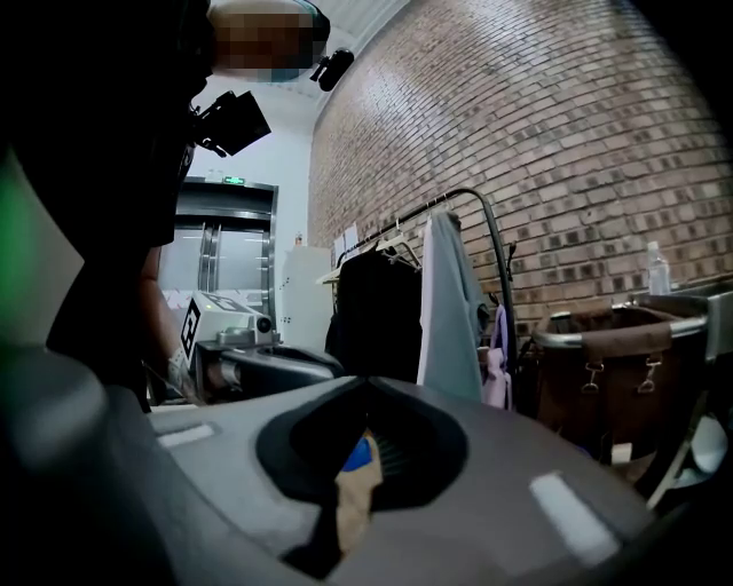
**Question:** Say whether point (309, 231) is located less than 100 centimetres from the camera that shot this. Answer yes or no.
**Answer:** No

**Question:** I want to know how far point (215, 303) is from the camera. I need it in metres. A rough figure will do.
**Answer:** 0.16 metres

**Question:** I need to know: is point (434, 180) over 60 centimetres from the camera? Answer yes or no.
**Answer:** Yes

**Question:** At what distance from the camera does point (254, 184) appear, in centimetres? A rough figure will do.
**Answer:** 212 centimetres

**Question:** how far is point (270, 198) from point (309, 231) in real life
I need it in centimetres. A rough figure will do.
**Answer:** 87 centimetres

